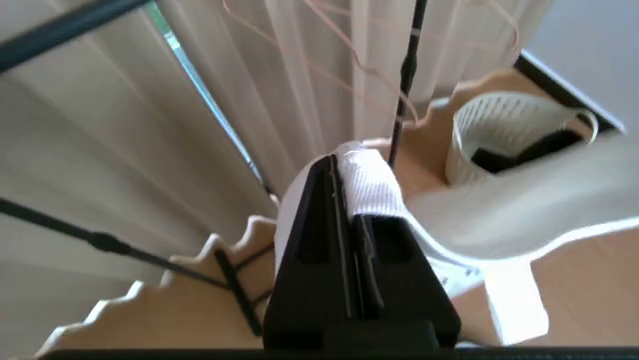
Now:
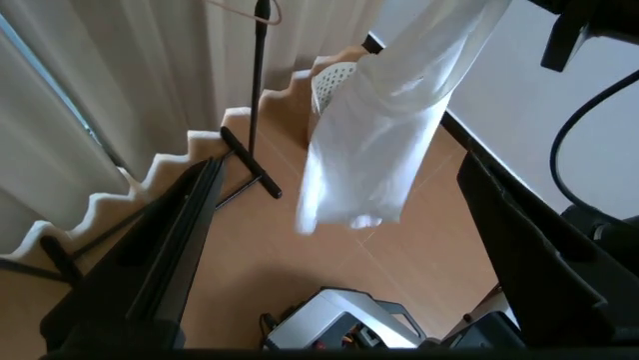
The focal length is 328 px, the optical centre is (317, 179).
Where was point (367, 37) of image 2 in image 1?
[520, 58]
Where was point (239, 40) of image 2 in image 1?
[380, 80]
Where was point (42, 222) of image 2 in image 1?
[215, 235]
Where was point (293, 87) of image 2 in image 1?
[429, 117]
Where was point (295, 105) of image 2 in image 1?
[431, 135]
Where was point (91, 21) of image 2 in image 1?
[263, 86]
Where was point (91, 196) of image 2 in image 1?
[249, 218]
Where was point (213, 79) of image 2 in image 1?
[354, 118]
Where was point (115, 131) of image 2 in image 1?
[272, 168]
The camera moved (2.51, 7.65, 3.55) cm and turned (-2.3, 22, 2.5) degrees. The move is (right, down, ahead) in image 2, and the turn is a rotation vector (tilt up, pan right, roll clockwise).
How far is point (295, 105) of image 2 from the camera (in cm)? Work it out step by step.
Match in image 1: (431, 135)
Lens distortion: small
Without the rotation = (431, 135) rotated by (2.3, -22, -2.5) degrees = (299, 122)
Shift in y = 122 - 105 = 17 px
Pixels from centre = 122 - 179 = -57 px
Depth = (focal length * move down - pixels from centre * move ahead) / shift = (328 * 7.65 - (-57) * 3.55) / 17 = (2509.2 - (-202.35)) / 17 = 2711.55 / 17 = 159.5 cm
